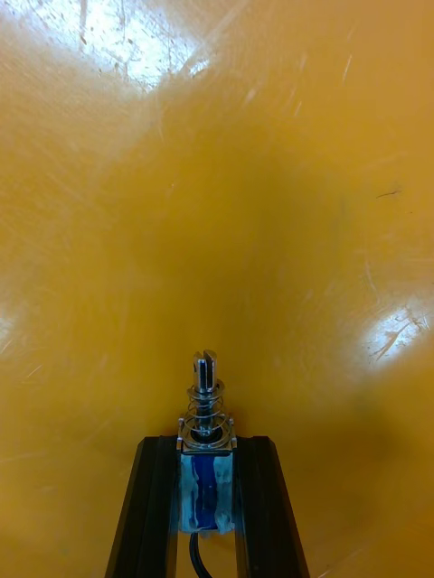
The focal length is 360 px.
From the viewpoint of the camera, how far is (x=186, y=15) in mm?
72

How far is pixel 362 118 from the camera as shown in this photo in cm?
8.0

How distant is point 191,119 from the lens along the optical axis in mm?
78

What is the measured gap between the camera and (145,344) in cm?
9.6

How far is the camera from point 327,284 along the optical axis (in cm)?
9.3

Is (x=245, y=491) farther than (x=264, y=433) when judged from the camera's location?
No

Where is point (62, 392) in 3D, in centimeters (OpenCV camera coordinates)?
(-4.1, 3.2, 10.0)

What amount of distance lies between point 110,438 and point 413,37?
0.419 ft

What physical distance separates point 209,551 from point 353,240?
0.390ft

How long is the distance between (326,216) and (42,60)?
0.235ft

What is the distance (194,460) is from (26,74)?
3.86 inches

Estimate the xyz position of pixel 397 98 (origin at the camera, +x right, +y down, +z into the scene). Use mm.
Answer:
(43, -41, 79)

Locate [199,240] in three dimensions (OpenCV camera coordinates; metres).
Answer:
(-0.002, -0.010, 0.087)

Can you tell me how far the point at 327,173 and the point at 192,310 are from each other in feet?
0.155

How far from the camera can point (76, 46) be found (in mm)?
72

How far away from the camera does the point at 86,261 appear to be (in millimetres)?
87

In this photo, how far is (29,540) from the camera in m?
0.120

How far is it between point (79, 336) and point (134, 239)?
0.031m

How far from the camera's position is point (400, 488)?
120 mm
